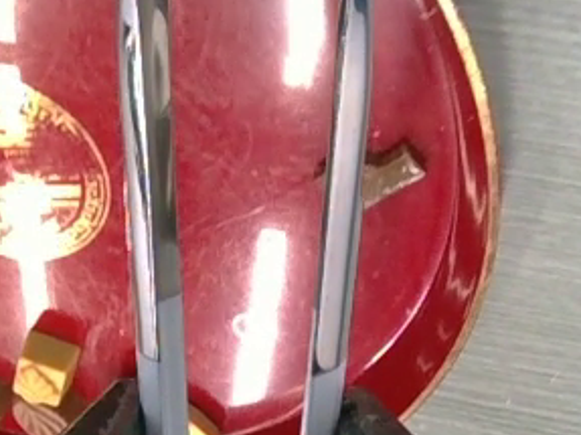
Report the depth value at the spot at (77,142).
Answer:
about 26.7 centimeters
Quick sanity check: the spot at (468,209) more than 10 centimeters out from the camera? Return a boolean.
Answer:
true
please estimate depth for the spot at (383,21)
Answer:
about 23.1 centimeters
